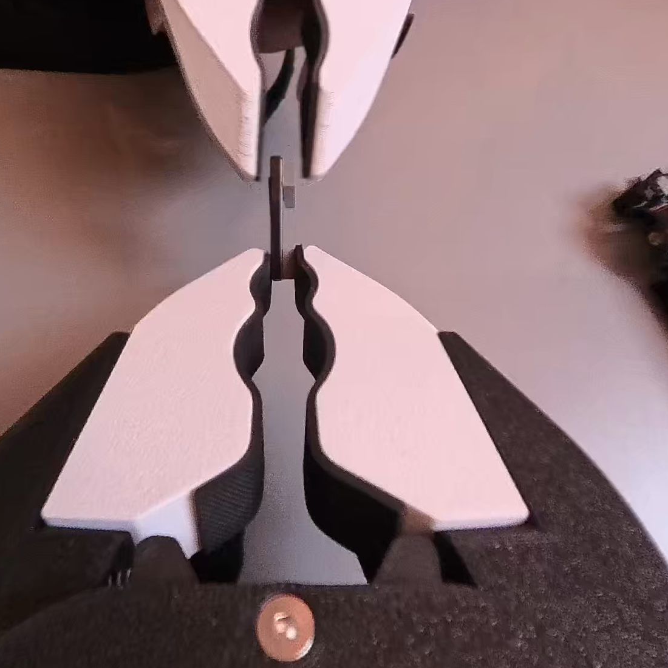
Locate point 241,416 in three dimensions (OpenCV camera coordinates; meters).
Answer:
(-0.015, 0.013, 0.078)

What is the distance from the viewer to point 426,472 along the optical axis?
7.4 centimetres

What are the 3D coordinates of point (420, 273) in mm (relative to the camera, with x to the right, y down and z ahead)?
(35, -27, 207)

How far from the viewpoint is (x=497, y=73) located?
10.03 inches

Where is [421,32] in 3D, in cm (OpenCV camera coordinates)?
(4.8, -17.1, 26.5)

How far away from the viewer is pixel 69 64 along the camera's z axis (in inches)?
9.36

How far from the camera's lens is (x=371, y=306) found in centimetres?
10.4

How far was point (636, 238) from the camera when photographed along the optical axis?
219 millimetres

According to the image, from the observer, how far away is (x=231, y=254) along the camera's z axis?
0.20 m

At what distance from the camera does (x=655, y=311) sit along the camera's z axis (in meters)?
0.21

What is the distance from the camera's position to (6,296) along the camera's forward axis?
0.19m

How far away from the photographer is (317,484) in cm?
7.5
